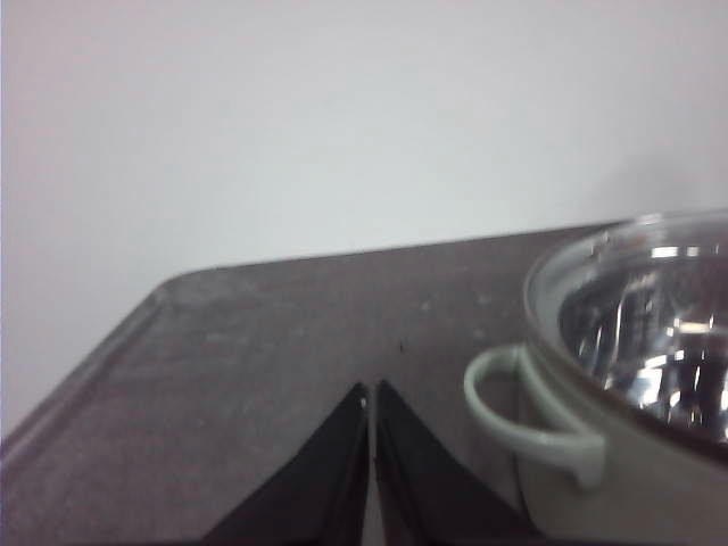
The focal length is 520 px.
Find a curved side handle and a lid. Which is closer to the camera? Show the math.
Curved side handle: pixel (575, 449), depth ≈ 19.6 cm
Lid: pixel (628, 302), depth ≈ 31.6 cm
Compare the depths: 19.6 < 31.6
Answer: curved side handle
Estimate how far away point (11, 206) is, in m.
0.761
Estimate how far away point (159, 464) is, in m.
0.404
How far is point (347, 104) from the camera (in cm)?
70.4
